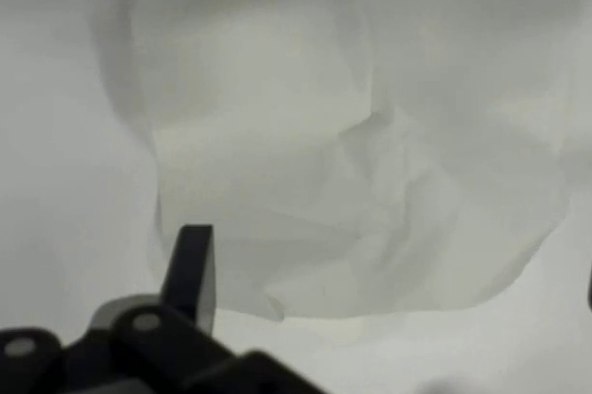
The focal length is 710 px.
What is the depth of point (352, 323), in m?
0.23
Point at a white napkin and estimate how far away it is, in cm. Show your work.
Position in the image: (358, 9)
Edge pixels: (148, 106), (569, 91)
Apparent size = √((569 - 148)² + (106 - 91)²) = 421 px
Physical size ≈ 11.9 cm
Depth = focal length × physical size / apparent size = 710 × 11.9 / 421 = 20.1 cm
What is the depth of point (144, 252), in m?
0.22
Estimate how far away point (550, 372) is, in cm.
24.8
